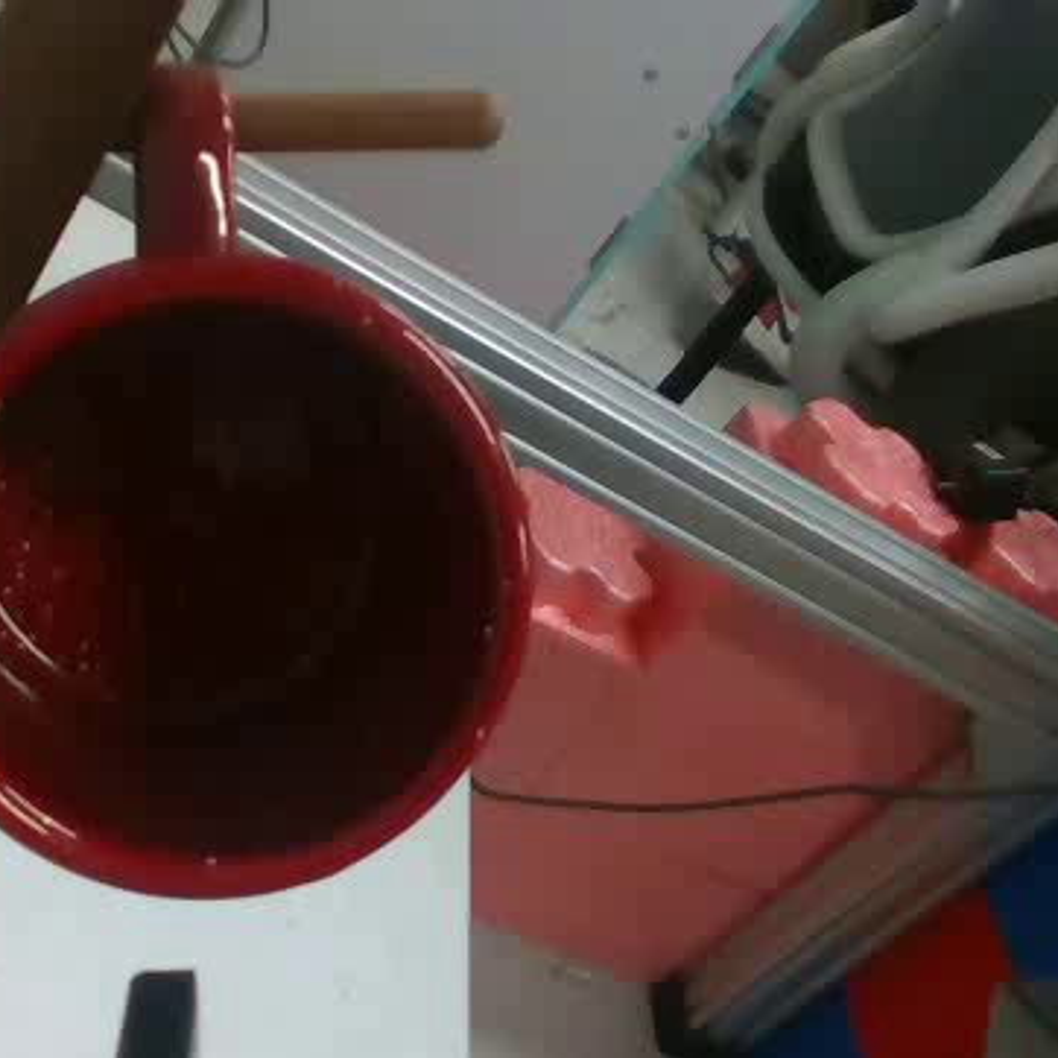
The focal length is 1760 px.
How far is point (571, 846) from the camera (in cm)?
143.7
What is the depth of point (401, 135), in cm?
29.0
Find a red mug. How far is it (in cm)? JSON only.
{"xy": [206, 533], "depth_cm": 35.2}
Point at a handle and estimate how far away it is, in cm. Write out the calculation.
Location: (185, 159)
Endpoints: (138, 160), (232, 160)
Apparent span = 232 - 138 = 94 px
True span ≈ 1.5 cm
Depth = focal length * true span / apparent span = 1760 * 1.5 / 94 = 28.1 cm
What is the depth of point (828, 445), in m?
1.250
